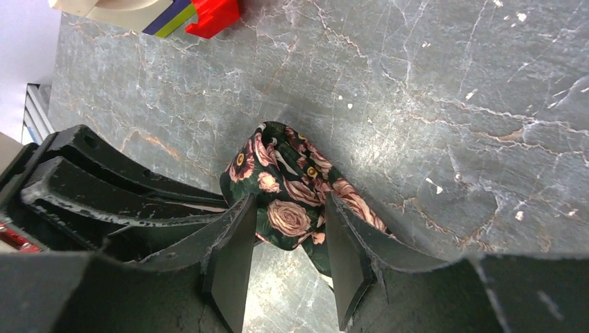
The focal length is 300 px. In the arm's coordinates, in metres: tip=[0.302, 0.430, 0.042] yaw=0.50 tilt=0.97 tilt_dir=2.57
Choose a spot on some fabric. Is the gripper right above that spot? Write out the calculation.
Fabric: at (278, 169)
Going straight down, the gripper lands at: (321, 192)
Gap right in the image ≈ -0.003 m
Gap up in the image ≈ 0.015 m
Image right, in the arm's axes = (cos(yaw), sin(yaw)) = (cos(0.50), sin(0.50)) = (0.878, 0.479)
Image up, in the arm's axes = (-sin(yaw), cos(yaw)) = (-0.479, 0.878)
Move = gap right × image right + gap up × image up = -0.003 × (0.878, 0.479) + 0.015 × (-0.479, 0.878) = (-0.010, 0.012) m
Target = tip + move = (0.302, 0.430) + (-0.010, 0.012) = (0.292, 0.442) m
Distance to move = √((-0.010)² + 0.012²) = 0.016 m
Lined up (within 0.02 m)? 0.016 < 0.02, so yes
